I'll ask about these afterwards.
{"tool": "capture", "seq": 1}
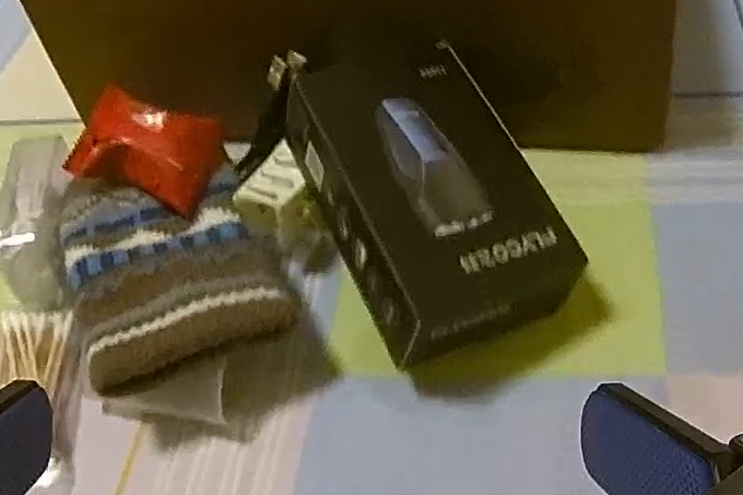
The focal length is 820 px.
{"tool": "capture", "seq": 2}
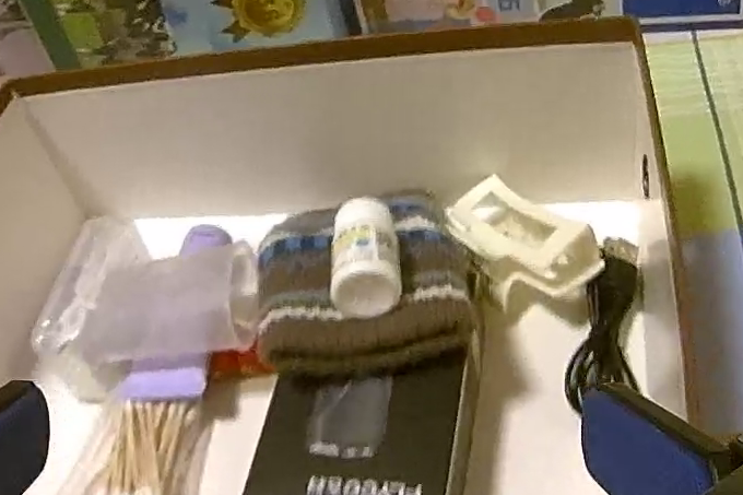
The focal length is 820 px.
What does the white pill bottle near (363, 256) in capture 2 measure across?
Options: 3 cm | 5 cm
3 cm
